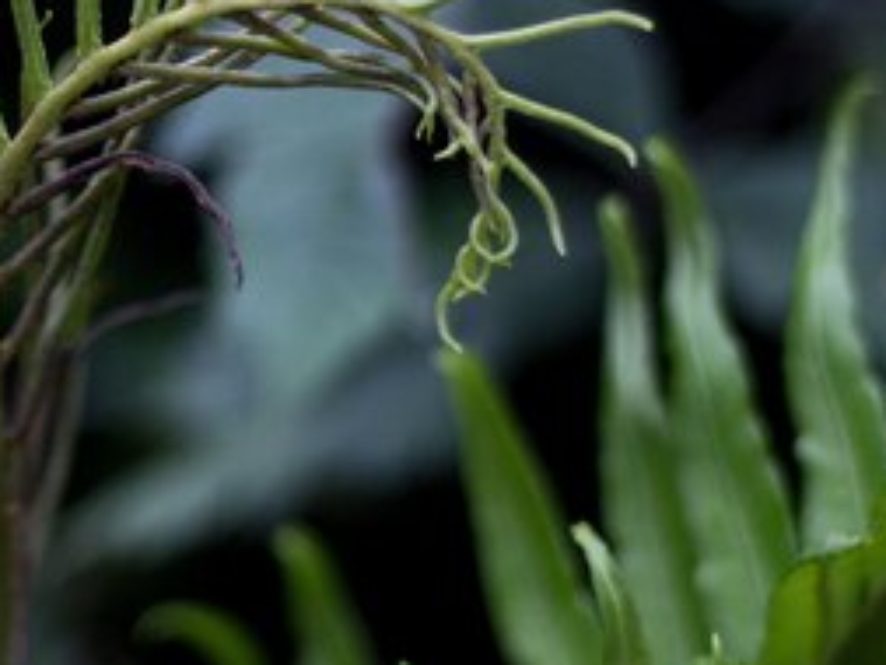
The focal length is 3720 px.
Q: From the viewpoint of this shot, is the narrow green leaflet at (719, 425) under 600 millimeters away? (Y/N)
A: Y
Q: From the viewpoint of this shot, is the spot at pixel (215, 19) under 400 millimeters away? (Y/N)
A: Y
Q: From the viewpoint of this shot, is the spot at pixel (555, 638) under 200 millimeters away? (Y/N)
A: N
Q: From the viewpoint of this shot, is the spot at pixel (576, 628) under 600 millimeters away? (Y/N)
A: Y
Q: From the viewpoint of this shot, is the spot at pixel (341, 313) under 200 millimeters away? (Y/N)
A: N
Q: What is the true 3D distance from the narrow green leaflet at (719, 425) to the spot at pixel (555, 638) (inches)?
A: Best guess: 1.0 inches.
